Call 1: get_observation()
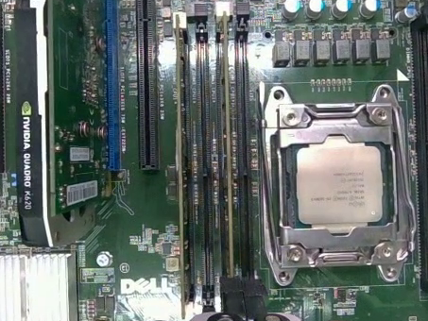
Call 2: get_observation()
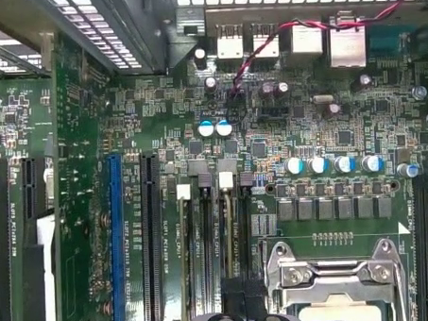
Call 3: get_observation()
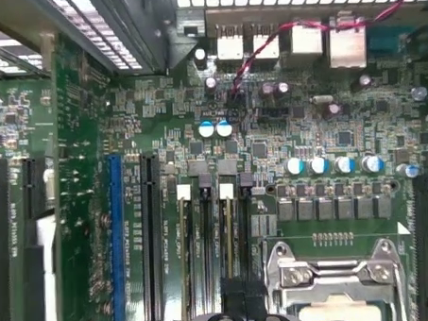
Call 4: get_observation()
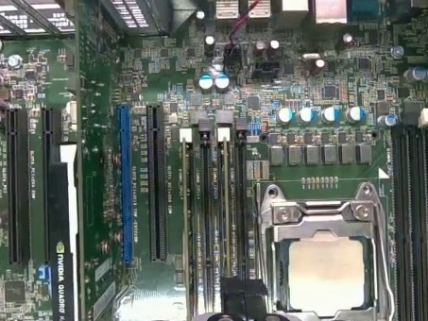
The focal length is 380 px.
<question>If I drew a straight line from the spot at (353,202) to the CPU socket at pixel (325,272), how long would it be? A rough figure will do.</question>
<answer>Estimated: 4 cm.</answer>
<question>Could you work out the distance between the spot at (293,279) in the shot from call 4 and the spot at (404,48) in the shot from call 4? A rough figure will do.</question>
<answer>It comes to 15 cm.</answer>
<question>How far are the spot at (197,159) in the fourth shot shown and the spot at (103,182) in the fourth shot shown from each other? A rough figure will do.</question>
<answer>About 6 cm.</answer>
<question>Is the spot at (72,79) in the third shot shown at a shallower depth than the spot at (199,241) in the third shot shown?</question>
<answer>Yep.</answer>
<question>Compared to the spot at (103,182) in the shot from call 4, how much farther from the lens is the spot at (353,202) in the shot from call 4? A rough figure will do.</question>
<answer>About 4 cm further away.</answer>
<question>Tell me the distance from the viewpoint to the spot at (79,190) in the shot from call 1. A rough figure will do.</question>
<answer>It's about 15 cm away.</answer>
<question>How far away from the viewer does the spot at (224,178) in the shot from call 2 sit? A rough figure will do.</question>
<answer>About 18 cm.</answer>
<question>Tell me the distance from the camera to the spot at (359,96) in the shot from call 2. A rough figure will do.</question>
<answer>Close to 20 cm.</answer>
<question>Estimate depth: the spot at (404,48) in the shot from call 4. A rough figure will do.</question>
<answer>The depth is 22 cm.</answer>
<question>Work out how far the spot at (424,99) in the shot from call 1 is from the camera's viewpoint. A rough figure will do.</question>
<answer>Roughly 19 cm from the viewpoint.</answer>
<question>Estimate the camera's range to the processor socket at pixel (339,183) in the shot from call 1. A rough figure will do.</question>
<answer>It's roughly 19 cm from the lens.</answer>
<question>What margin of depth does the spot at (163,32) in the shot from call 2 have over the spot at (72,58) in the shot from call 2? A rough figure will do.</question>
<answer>Roughly 4 cm.</answer>
